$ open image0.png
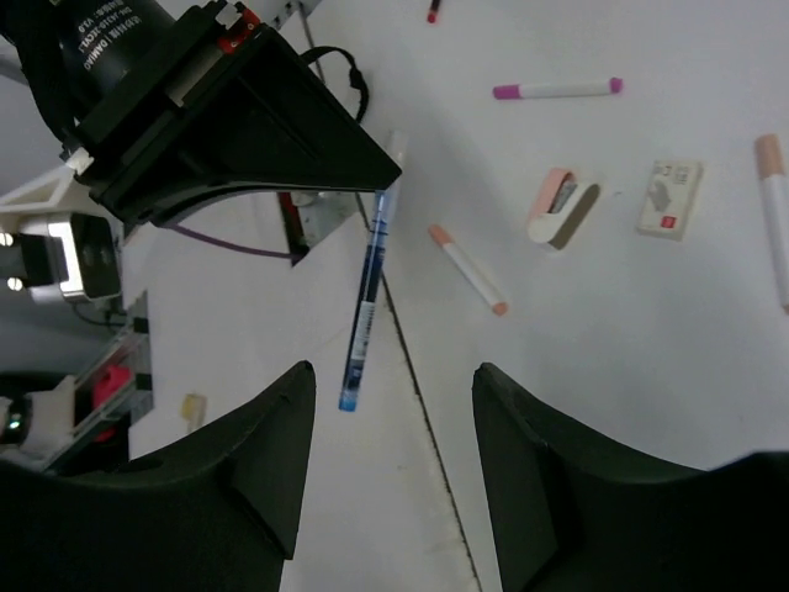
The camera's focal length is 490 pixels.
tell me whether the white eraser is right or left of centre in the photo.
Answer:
right
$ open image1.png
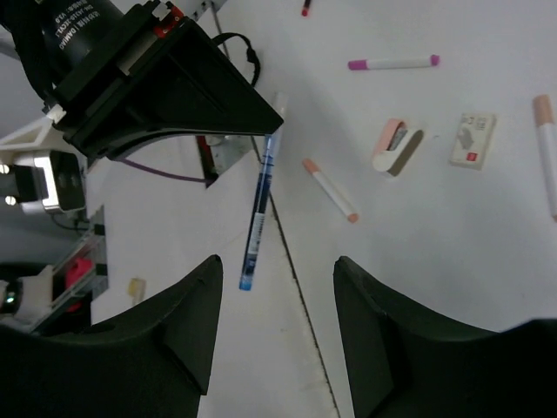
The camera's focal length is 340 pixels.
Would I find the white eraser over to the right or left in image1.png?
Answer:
right
